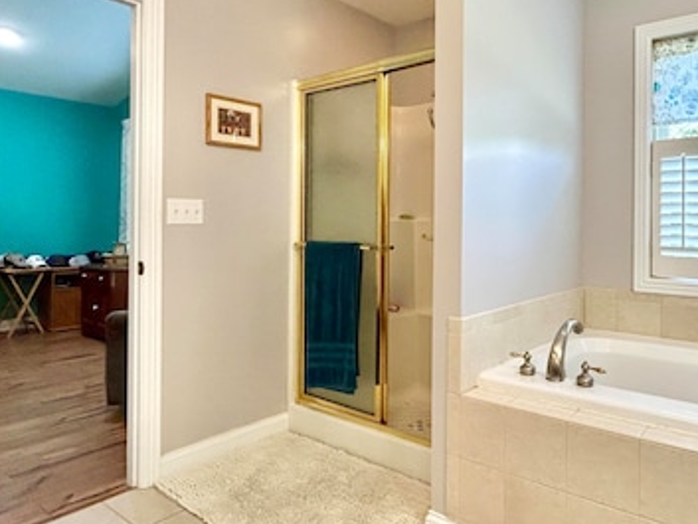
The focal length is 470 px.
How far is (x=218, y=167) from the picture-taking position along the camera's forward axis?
2.42 metres

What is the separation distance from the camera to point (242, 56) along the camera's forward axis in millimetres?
2446

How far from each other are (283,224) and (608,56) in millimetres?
1953

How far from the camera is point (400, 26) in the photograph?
3148 millimetres

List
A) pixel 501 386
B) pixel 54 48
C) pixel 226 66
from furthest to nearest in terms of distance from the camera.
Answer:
pixel 54 48 → pixel 226 66 → pixel 501 386

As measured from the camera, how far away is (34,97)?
588 centimetres

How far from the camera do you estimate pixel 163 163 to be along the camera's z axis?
224cm

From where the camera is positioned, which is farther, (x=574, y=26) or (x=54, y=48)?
(x=54, y=48)

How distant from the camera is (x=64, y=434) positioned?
116 inches

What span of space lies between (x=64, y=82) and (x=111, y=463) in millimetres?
4398

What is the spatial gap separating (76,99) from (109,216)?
1.37 metres

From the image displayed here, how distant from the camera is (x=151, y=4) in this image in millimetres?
2148

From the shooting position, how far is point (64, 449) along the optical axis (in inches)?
108

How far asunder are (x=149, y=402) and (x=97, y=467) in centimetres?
48

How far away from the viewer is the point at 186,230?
7.71ft

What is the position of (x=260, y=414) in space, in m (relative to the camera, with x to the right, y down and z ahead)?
(-0.40, 0.77, 2.67)

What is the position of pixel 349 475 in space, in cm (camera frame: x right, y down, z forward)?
(5, 93, 222)

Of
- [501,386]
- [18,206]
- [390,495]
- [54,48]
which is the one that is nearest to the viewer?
[501,386]

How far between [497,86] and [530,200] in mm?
516

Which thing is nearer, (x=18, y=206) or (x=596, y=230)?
(x=596, y=230)

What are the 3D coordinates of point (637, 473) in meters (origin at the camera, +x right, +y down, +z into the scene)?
(0.81, 0.58, 1.21)

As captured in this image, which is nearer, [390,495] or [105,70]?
[390,495]

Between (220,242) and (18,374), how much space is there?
8.34 ft
